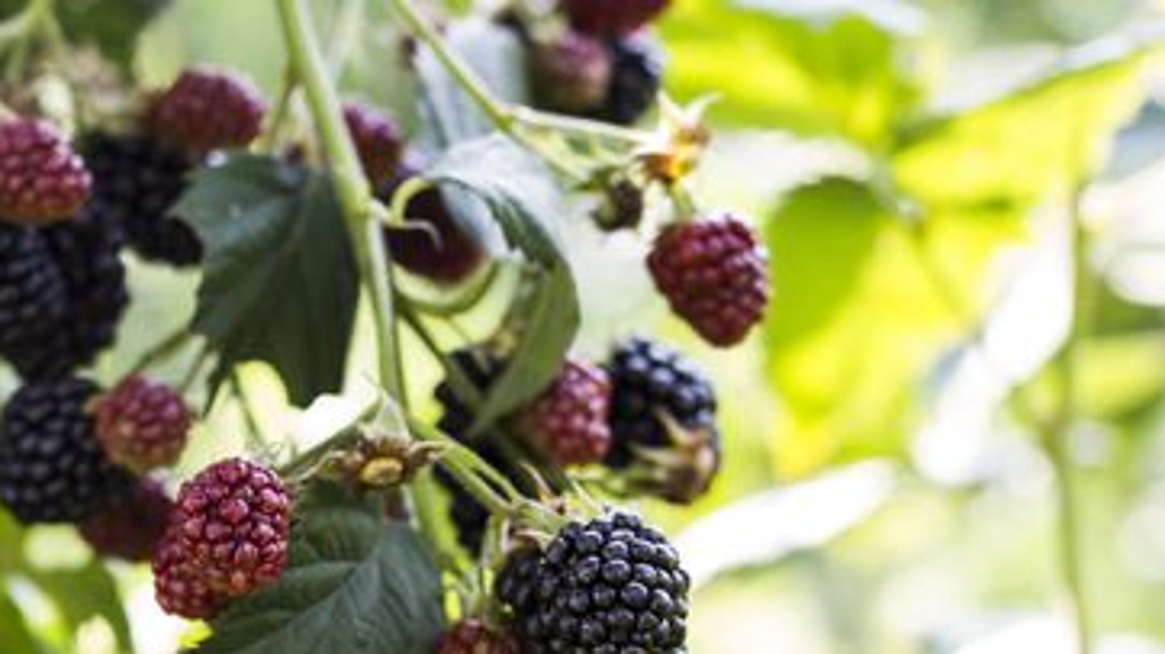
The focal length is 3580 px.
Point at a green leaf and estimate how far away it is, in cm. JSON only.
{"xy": [539, 243], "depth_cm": 41.2}
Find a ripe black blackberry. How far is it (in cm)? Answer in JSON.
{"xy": [606, 626], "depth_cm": 37.9}
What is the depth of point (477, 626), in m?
0.394
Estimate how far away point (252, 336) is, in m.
0.440
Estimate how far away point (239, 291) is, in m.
0.438
